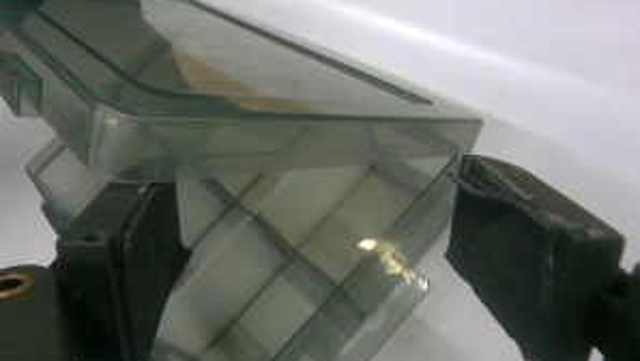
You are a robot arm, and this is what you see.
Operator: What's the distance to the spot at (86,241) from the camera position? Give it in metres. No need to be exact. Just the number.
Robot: 0.07
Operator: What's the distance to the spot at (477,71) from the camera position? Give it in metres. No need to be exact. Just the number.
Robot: 0.24
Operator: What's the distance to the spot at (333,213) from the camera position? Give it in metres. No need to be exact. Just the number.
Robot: 0.22
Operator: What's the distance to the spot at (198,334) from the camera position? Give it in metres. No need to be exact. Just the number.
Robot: 0.19
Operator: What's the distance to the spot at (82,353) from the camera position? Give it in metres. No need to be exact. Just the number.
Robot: 0.07
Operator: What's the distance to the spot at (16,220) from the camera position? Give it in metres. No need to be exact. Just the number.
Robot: 0.30
